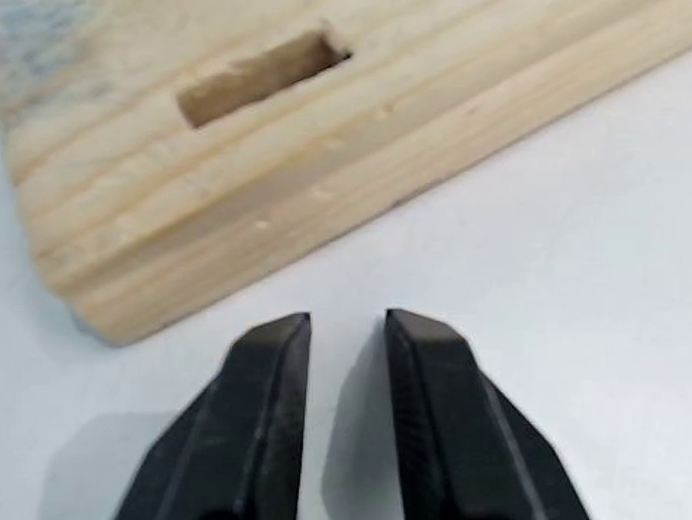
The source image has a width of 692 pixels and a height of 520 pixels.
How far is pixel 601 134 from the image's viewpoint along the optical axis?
12.5 centimetres

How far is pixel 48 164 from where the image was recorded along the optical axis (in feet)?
0.310

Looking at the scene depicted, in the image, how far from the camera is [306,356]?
0.293ft

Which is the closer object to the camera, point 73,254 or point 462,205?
point 73,254

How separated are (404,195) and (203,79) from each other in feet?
0.176

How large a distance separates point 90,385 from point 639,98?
0.162m

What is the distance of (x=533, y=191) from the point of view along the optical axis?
0.117 metres

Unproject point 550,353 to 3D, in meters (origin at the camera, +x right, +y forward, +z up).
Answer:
(0.045, 0.096, -0.021)

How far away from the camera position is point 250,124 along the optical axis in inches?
3.70

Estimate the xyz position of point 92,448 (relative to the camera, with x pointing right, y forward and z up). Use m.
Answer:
(-0.055, 0.090, -0.041)

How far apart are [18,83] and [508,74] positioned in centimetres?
11.5

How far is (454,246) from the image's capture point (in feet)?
0.362

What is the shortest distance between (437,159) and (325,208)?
0.031 metres

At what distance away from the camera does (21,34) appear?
118mm

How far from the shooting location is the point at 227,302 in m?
0.107

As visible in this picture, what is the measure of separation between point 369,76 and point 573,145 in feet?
0.204

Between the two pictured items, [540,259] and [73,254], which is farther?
[540,259]

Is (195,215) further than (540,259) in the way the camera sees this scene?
No

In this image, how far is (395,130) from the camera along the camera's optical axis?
0.098m

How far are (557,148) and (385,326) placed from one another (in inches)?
2.74

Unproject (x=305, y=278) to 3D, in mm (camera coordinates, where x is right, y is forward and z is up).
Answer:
(-10, 109, -5)
